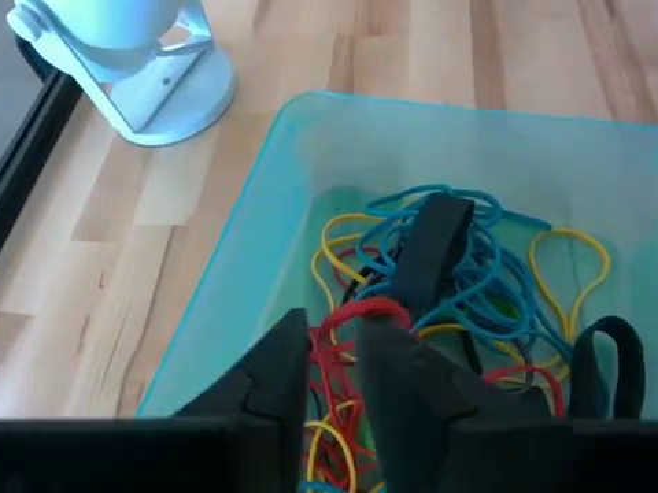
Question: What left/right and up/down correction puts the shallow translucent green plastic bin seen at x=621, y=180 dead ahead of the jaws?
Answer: 5.6 inches right / 0.7 inches up

